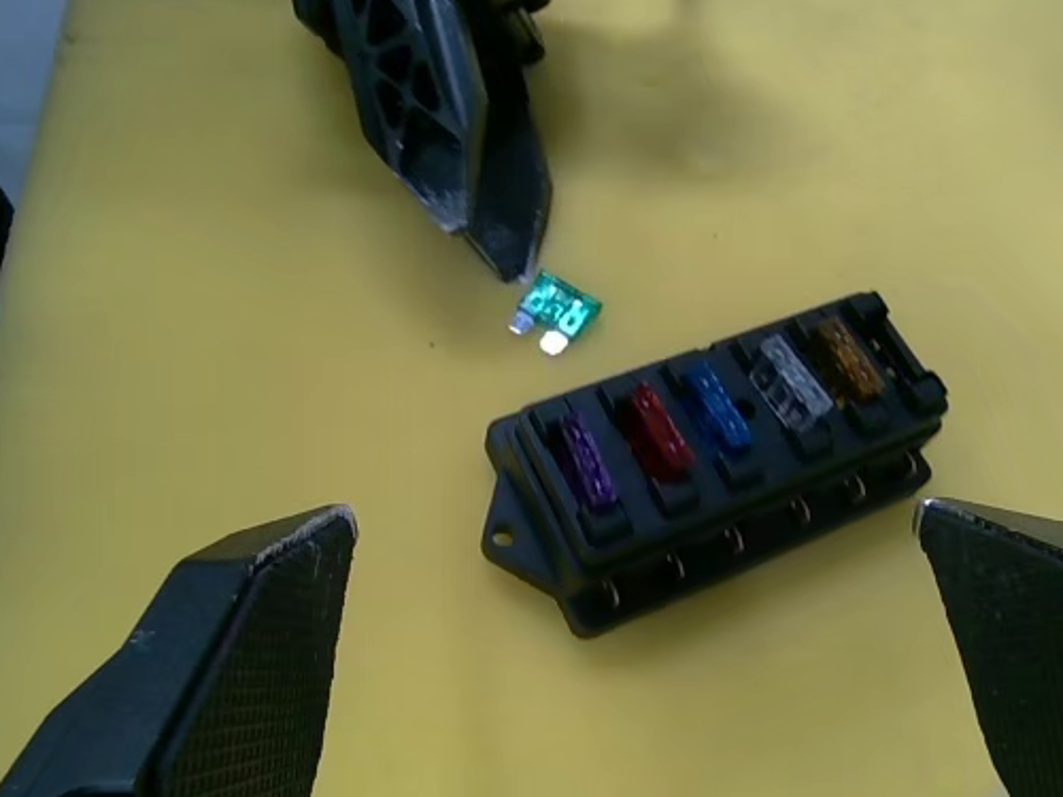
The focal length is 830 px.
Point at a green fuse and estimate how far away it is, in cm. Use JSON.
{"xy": [551, 302], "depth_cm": 20.6}
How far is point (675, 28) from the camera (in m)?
0.26
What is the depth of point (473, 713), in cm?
16.4
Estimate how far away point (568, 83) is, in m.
0.24
